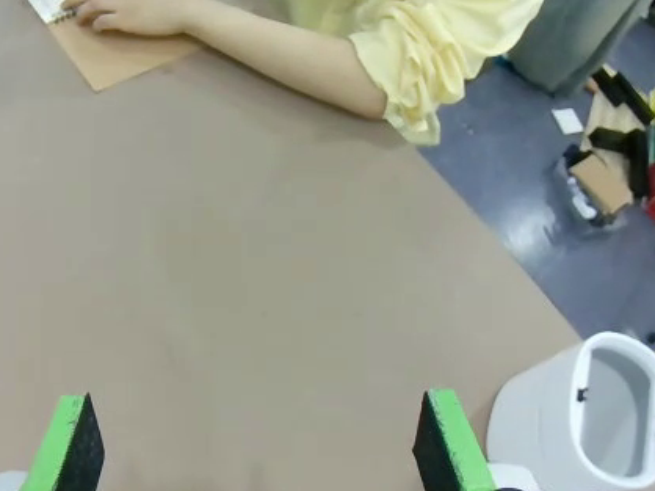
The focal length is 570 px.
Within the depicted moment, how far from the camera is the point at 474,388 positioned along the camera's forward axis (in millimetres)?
547

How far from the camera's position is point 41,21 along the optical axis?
613mm

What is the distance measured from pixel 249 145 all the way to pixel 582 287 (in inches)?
62.75

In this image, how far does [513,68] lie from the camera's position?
2270 millimetres

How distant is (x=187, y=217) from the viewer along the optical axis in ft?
1.80

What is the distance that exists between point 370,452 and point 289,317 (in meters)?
0.15

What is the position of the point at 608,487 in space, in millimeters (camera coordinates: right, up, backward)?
(234, -194, -399)

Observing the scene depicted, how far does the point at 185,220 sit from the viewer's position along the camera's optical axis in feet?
1.79

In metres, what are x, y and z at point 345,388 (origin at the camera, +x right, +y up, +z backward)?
(0.018, -0.131, -0.513)

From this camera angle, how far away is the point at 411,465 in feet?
1.63

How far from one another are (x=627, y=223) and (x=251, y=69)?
1.90 metres

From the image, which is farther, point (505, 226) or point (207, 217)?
point (505, 226)

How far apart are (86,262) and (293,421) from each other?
240 mm

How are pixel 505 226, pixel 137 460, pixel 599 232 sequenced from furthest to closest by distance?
1. pixel 599 232
2. pixel 505 226
3. pixel 137 460

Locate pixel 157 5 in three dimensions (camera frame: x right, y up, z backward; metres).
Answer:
(-0.196, 0.285, -0.613)

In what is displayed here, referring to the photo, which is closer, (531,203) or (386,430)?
(386,430)

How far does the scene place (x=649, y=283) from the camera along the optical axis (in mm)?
1953

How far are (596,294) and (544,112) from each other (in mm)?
792

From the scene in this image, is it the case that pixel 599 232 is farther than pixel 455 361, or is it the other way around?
pixel 599 232

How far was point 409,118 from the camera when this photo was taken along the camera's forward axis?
657mm

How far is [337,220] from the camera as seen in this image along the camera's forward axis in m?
0.59

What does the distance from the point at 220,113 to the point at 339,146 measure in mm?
138

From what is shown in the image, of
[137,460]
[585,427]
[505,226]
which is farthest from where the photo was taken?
[505,226]
